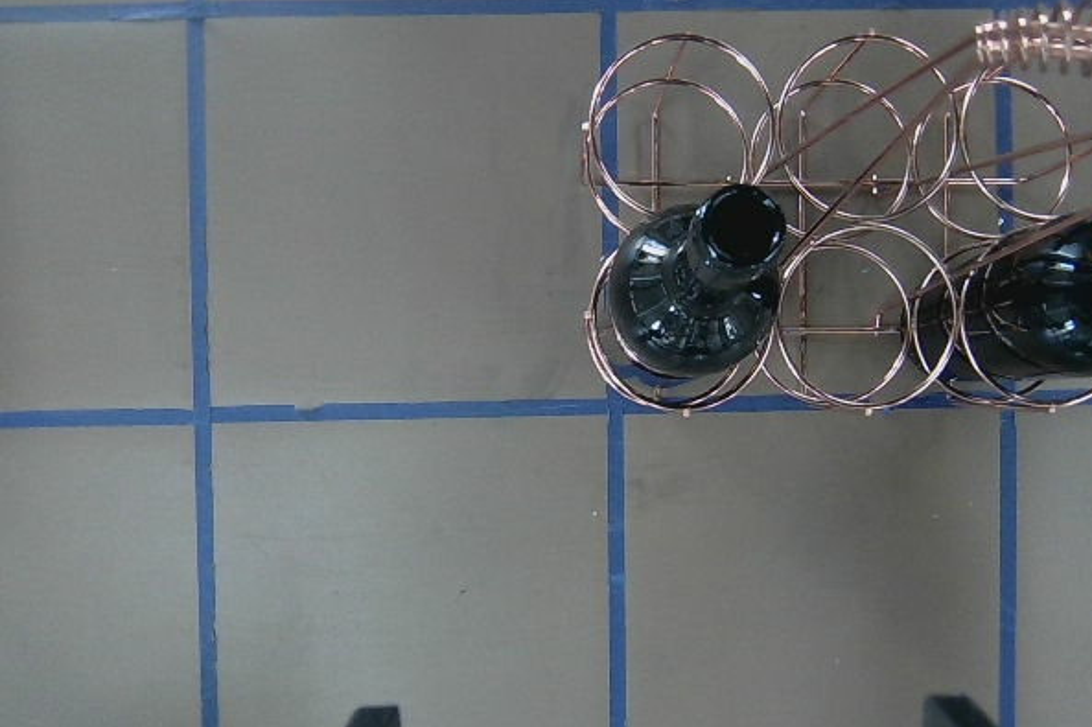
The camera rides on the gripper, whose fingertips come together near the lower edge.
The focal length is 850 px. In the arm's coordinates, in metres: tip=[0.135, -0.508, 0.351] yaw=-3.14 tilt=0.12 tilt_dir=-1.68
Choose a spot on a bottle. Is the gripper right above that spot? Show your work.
Bottle: pixel (702, 321)
Spot straight below the gripper: (608, 518)
Error right in the picture: about 0.033 m
Error up in the picture: about 0.096 m
Picture right, in the arm's axes = (cos(yaw), sin(yaw)) = (cos(-3.14), sin(-3.14)) = (-1.000, -0.002)
Picture up, in the arm's axes = (-sin(yaw), cos(yaw)) = (0.002, -1.000)
Move = error right * picture right + error up * picture up = 0.033 * (-1.000, -0.002) + 0.096 * (0.002, -1.000) = (-0.033, -0.096) m
Goal = tip + move = (0.135, -0.508) + (-0.033, -0.096) = (0.102, -0.604) m
Length of the move = sqrt((-0.033)^2 + (-0.096)^2) = 0.102 m
Lined up (within 0.02 m)? 0.102 >= 0.02, so no
